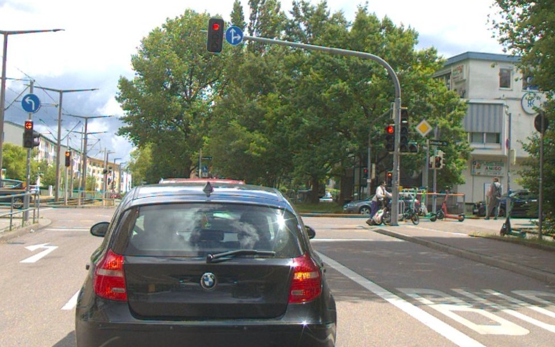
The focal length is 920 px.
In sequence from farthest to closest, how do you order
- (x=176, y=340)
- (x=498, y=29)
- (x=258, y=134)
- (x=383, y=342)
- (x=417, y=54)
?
(x=258, y=134) → (x=417, y=54) → (x=498, y=29) → (x=383, y=342) → (x=176, y=340)

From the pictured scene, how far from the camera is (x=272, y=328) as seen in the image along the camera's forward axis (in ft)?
17.9

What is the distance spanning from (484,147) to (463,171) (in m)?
2.40

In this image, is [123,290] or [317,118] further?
[317,118]

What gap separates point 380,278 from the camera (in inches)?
569

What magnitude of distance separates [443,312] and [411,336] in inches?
72.1

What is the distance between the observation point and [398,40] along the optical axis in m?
62.0

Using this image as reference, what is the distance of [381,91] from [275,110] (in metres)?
11.6

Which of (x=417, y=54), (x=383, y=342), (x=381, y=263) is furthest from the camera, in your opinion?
(x=417, y=54)

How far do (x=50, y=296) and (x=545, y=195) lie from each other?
14639 millimetres

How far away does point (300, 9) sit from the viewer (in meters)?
72.2

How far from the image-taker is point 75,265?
15432 millimetres

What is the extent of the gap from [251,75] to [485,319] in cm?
6210

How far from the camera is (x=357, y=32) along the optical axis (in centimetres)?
6151

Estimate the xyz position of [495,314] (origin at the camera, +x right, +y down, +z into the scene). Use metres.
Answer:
(2.49, 1.53, 10.71)

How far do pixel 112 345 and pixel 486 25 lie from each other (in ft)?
62.7

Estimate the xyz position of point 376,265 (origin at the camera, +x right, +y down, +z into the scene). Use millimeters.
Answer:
(1751, 1562, 16465)

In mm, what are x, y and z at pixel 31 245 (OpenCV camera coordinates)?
(-5280, 1479, 19500)

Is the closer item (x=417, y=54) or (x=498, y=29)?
(x=498, y=29)

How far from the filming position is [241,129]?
65024mm

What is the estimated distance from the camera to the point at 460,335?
9236 mm

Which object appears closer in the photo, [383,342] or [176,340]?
[176,340]

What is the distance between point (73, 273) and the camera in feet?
45.4
